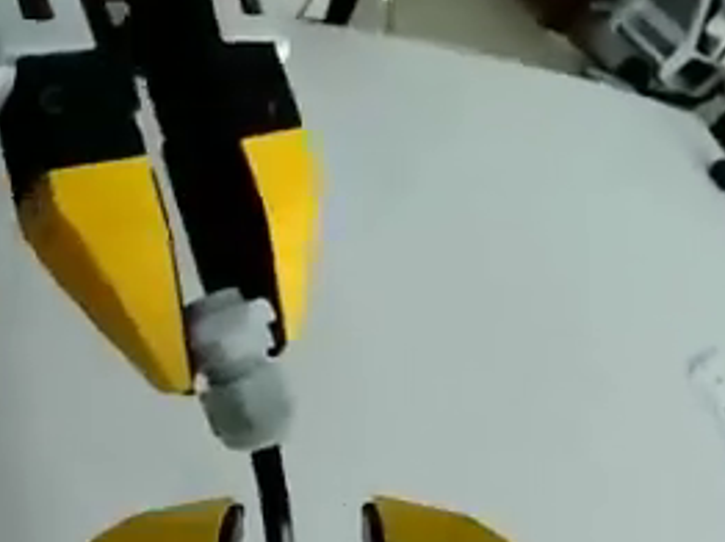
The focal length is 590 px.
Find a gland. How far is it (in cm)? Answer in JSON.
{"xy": [236, 371], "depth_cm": 11.6}
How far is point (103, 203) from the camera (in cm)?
10.4
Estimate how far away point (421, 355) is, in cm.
35.3
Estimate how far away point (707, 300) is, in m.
0.52
